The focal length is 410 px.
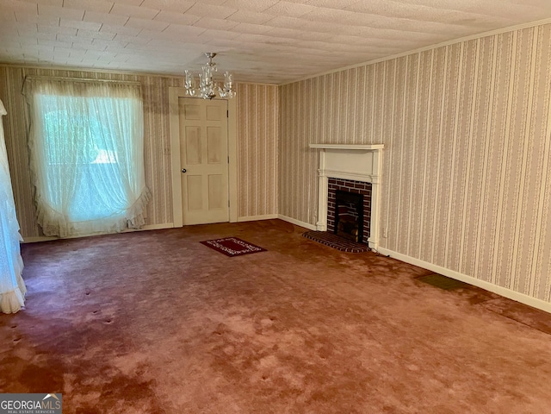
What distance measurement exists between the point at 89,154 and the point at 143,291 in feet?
9.01

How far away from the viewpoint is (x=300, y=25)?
11.1 ft

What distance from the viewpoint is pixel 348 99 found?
5410mm

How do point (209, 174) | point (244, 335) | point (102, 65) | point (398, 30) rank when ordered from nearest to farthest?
point (244, 335)
point (398, 30)
point (102, 65)
point (209, 174)

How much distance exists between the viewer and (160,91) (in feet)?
20.1

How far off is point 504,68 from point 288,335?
2.90 m

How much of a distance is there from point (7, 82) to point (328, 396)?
538 centimetres

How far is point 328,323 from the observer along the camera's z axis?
3141 millimetres

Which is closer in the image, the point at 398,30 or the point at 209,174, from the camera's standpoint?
the point at 398,30

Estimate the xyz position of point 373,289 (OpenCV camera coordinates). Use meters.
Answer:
(0.91, 0.76, 3.83)

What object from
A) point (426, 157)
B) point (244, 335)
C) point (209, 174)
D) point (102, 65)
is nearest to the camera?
point (244, 335)

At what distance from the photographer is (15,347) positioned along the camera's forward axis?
9.04ft

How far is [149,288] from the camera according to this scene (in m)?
3.86

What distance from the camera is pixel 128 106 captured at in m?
5.83

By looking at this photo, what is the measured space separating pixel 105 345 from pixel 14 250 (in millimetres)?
1469

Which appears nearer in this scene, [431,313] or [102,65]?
[431,313]

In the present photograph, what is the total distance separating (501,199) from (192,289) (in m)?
2.90

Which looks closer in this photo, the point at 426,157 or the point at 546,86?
the point at 546,86

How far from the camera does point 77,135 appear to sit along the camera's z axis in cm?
557

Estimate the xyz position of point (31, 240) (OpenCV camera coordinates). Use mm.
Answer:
(-3270, 444, 5535)

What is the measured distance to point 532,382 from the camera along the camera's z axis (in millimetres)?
2369

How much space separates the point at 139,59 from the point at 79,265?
2.45 meters

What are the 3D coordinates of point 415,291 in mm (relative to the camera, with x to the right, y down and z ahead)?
(1274, 773, 3764)
